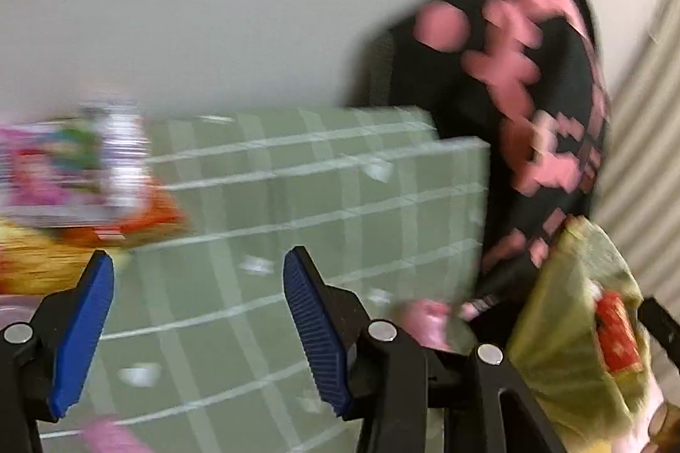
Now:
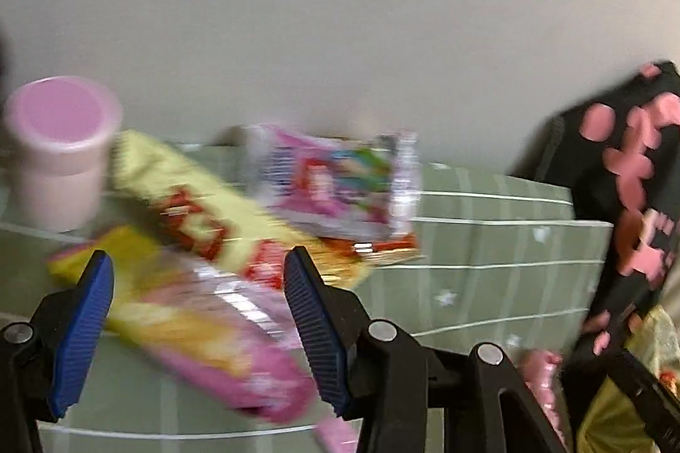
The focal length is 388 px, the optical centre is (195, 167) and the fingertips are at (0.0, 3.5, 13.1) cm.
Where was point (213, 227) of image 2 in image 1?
out of view
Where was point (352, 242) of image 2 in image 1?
[87, 228]
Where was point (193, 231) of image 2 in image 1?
out of view
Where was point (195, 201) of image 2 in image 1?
out of view
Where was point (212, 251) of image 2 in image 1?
out of view
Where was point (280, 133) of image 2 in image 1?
[0, 130]
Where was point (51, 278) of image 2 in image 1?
out of view
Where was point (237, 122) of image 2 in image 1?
out of view
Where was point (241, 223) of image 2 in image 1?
out of view
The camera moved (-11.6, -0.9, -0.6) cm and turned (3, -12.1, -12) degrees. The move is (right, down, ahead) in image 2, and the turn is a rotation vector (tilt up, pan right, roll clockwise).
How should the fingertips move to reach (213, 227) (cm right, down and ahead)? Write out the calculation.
Match in image 1: out of view, so can't triangulate
Estimated depth ~ 18.9 cm
Right of the camera = (x - centre x) * depth / focal length = (213 - 195) * 18.9 / 388 = 0.9 cm
Down from the camera = (y - centre y) * depth / focal length = (227 - 167) * 18.9 / 388 = 2.9 cm
From the fingertips = (right, down, depth) - fingertips = (0.9, 2.9, 18.9) - (0.0, 3.5, 13.1) = (0.9, -0.6, 5.8) cm
Between the fingers? no
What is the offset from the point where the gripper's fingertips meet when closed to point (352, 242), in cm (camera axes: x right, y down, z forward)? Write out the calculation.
Match in image 1: (87, 228)
Lens distortion: too large to triangulate
Estimated depth ~ 21.3 cm
Right of the camera ~ 9.3 cm
Down from the camera ~ 4.4 cm
From the fingertips = (right, down, depth) - fingertips = (9.3, 4.4, 21.3) - (0.0, 3.5, 13.1) = (9.3, 0.9, 8.2) cm
Between the fingers? no
